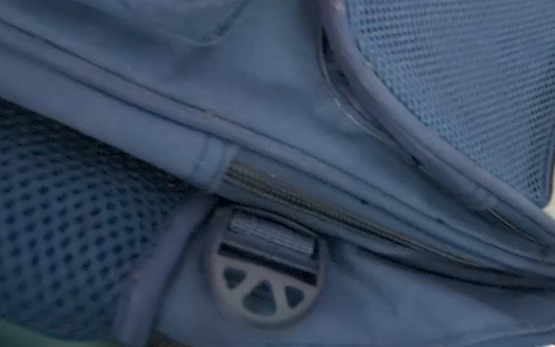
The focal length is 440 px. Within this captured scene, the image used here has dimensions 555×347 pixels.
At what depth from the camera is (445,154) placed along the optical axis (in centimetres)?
11.3

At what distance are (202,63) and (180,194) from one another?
0.106 ft

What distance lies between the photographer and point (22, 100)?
109 millimetres

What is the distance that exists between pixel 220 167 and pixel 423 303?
0.223 ft

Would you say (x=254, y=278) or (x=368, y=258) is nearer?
(x=254, y=278)

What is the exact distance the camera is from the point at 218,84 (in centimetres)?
11.2

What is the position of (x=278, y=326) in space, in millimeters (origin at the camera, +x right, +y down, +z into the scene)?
(1, 35, 111)

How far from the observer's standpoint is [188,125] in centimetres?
11.1

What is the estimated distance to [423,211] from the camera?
12.2 centimetres

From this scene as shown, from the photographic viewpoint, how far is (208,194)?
4.77 inches

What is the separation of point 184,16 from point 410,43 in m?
0.056

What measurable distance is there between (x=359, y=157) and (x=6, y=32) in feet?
0.269

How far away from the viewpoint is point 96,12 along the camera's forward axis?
106mm

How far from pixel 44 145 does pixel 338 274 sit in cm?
8.1

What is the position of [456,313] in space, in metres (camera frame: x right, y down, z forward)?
(0.052, 0.038, 0.122)

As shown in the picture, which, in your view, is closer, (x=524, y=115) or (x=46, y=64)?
(x=46, y=64)

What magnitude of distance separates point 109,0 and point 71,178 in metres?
0.041

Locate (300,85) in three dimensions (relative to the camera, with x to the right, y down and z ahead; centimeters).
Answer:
(0.7, -2.1, 11.5)

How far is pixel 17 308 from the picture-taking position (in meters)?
0.115

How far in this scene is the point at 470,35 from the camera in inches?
4.81
